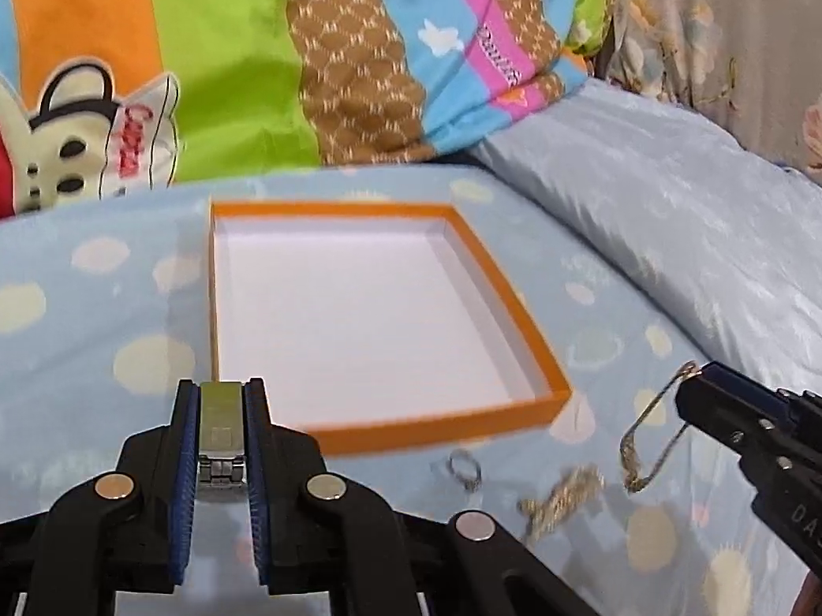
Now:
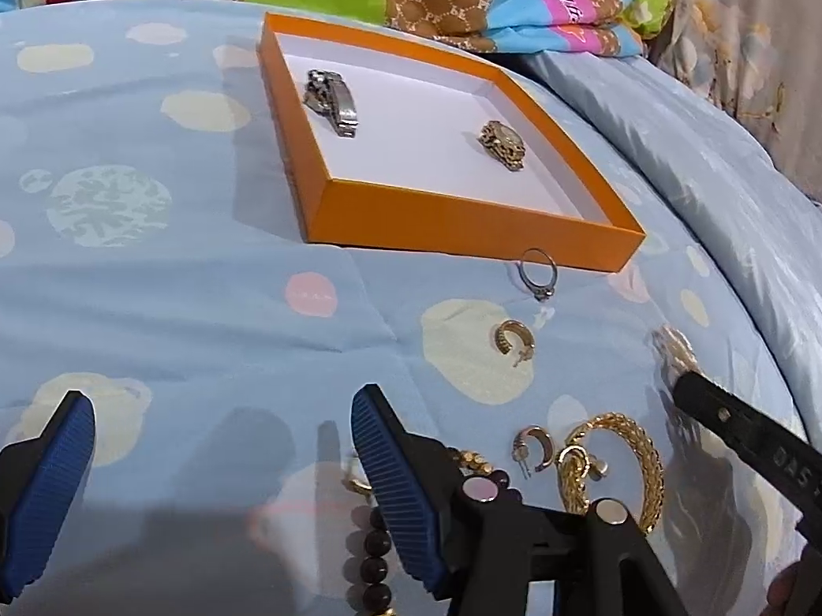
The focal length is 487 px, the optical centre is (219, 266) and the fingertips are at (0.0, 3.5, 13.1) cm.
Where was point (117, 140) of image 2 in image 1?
[81, 421]
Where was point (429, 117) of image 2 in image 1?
[370, 294]
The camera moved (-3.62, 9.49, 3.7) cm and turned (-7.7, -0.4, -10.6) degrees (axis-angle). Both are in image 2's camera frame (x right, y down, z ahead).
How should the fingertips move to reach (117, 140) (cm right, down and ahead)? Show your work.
In image 1: (81, 421)
Lens distortion: too large to triangulate
Depth ≈ 22.3 cm
Right of the camera ≈ -4.8 cm
Down from the camera ≈ -6.0 cm
From the fingertips = (right, down, depth) - fingertips = (-4.8, -6.0, 22.3) - (0.0, 3.5, 13.1) = (-4.8, -9.5, 9.2) cm
Between the fingers? no
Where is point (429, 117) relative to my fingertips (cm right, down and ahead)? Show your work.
In image 1: (370, 294)
Lens distortion: too large to triangulate
Depth ≈ 29.7 cm
Right of the camera ≈ 14.3 cm
Down from the camera ≈ -10.2 cm
From the fingertips = (right, down, depth) - fingertips = (14.3, -10.2, 29.7) - (0.0, 3.5, 13.1) = (14.3, -13.7, 16.6) cm
Between the fingers? no
